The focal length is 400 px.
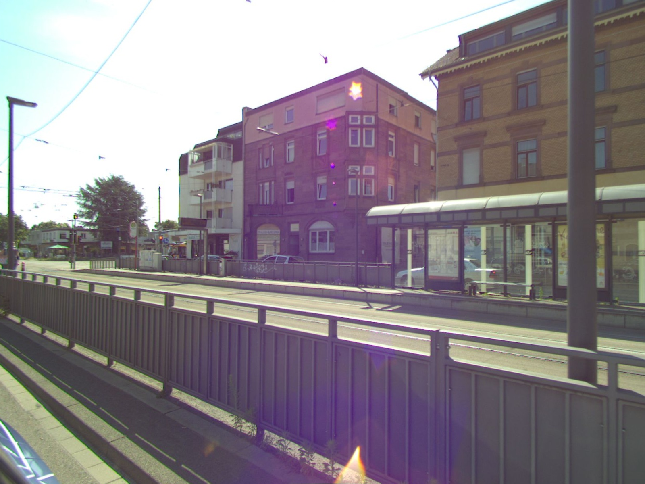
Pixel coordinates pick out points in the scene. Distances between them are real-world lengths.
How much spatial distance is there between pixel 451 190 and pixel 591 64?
2345cm

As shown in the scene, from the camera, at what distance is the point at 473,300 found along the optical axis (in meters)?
10.9

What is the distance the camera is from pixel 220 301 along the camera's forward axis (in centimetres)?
1363

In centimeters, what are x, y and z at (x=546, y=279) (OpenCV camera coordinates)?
(1093, 178, 1938)

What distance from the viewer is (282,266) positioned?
768 inches

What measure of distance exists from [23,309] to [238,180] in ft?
105

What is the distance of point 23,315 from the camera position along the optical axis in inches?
296

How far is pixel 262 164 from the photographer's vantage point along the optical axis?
1429 inches

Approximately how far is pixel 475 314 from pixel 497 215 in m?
2.72

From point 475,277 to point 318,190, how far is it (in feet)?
60.9

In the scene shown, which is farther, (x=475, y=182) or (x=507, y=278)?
(x=475, y=182)

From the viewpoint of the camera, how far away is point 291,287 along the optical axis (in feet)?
51.8

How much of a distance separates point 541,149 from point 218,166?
27.7m

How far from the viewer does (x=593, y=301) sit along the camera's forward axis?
430 inches

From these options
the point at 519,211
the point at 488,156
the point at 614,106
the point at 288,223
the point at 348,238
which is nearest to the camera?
the point at 614,106

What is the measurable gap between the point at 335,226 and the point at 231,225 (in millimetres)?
13479

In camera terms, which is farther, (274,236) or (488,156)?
(274,236)

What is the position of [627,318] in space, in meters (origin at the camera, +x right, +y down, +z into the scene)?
(6.62, 1.61, 8.58)

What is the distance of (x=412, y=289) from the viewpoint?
14868mm

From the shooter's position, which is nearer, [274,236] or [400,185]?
[400,185]

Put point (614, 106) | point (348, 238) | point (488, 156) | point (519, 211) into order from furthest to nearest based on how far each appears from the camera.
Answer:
point (348, 238), point (488, 156), point (519, 211), point (614, 106)

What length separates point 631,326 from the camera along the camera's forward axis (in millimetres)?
8487

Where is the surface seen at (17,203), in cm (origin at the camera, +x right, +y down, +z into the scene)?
(-650, -79, 873)
